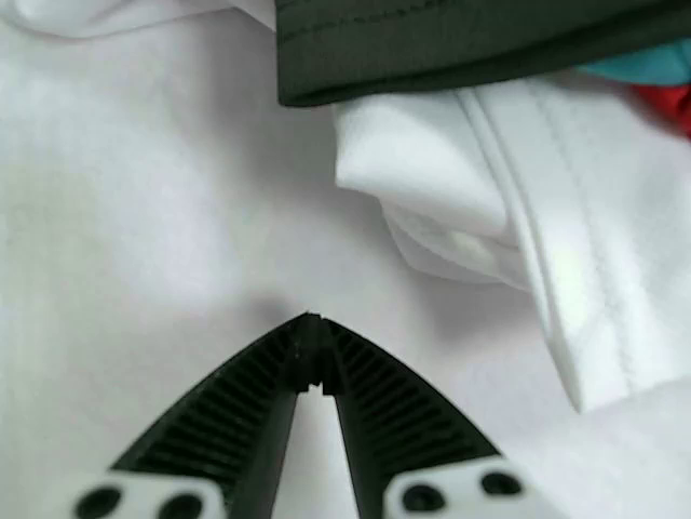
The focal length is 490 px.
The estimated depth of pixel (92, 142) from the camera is sixteen centimetres.
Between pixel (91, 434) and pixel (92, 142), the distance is nine centimetres.
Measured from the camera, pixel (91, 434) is fifteen centimetres away.
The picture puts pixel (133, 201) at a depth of sixteen centimetres.
